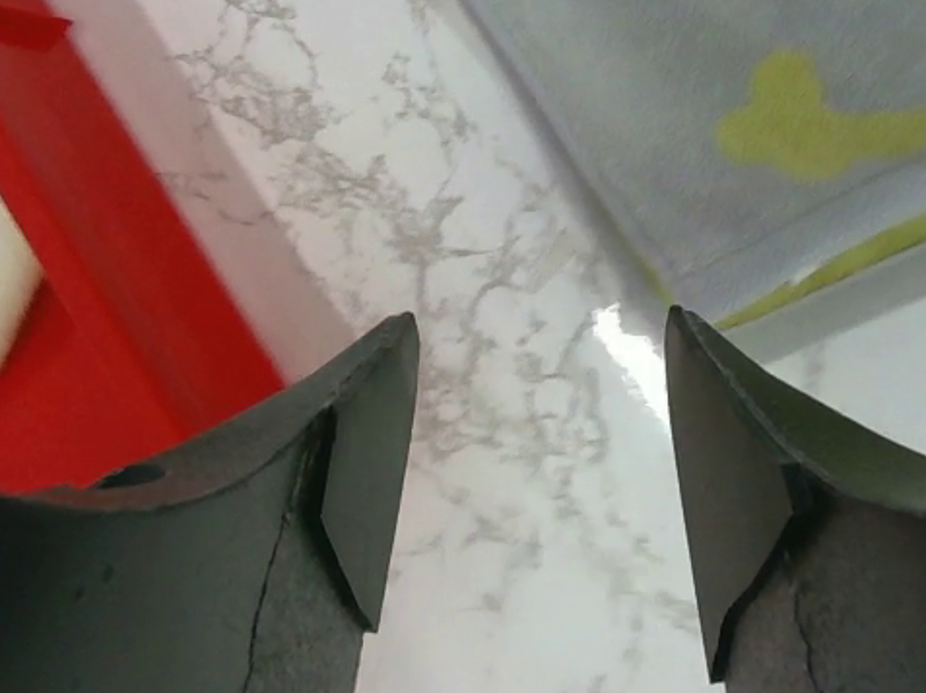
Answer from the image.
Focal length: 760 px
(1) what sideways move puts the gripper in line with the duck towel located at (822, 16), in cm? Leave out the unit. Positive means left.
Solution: -8.7
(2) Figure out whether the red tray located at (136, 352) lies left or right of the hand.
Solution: left
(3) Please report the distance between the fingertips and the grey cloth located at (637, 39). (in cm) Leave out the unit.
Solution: 13.8
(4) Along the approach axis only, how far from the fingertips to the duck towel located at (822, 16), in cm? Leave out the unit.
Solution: 12.0
